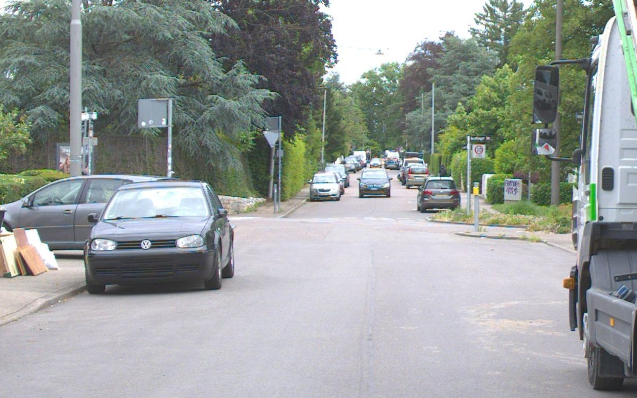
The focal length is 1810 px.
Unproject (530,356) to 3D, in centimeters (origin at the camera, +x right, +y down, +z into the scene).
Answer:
(174, 129, 1486)

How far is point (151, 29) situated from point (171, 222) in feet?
157

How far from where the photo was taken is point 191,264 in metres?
22.7

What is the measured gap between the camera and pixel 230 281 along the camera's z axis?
23.1 m

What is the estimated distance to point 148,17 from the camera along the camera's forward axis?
69871mm

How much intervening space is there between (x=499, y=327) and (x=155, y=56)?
54805mm

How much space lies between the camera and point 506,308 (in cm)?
2010

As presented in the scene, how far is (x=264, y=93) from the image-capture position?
73.9 metres

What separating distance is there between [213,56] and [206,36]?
0.86 metres

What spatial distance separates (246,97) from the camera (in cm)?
7595

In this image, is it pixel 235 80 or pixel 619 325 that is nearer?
pixel 619 325

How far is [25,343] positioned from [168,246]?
607 cm

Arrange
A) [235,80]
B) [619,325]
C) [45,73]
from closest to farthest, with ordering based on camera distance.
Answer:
1. [619,325]
2. [45,73]
3. [235,80]

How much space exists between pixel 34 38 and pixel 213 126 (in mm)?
8922

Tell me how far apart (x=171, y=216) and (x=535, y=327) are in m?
7.45

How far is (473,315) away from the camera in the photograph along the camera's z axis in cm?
1905

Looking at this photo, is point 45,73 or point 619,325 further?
point 45,73

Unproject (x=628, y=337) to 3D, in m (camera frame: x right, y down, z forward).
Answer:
(1.87, 0.83, 10.85)

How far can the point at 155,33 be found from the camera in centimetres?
7212

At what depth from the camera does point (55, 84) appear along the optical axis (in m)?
69.9

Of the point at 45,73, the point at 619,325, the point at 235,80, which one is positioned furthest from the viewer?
the point at 235,80

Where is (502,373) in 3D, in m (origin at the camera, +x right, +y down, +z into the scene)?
(1.39, 1.31, 13.61)
